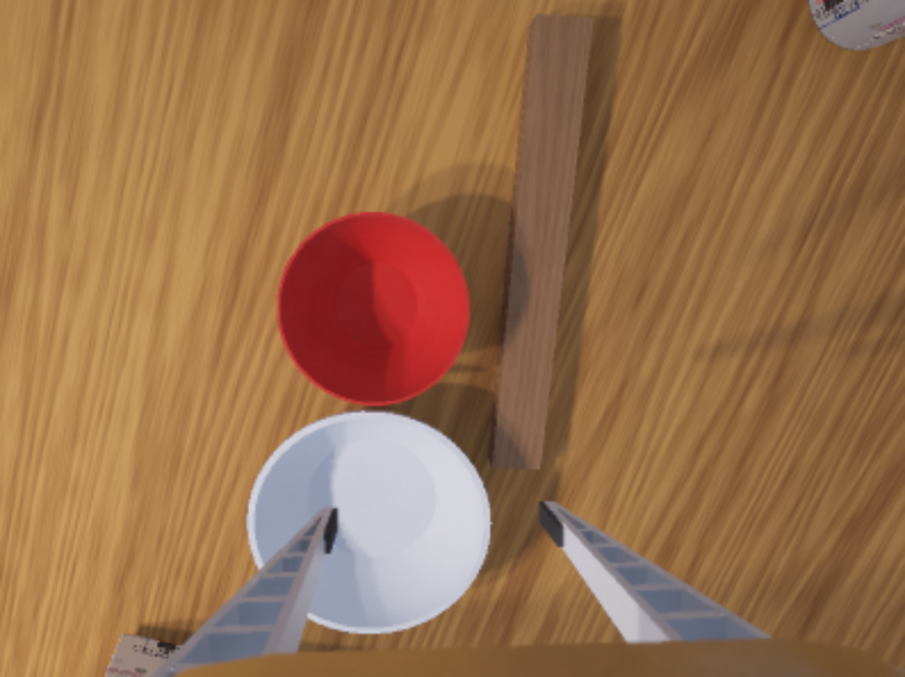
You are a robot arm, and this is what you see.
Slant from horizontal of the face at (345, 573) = 44°
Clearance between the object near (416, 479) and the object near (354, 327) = 0.5 centimetres
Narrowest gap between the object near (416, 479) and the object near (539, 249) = 1.3 centimetres
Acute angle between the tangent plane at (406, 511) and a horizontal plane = 0°
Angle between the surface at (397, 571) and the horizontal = 42°
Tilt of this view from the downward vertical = 10°
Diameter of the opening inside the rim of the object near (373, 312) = 7.8 centimetres
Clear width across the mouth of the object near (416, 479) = 10.8 centimetres
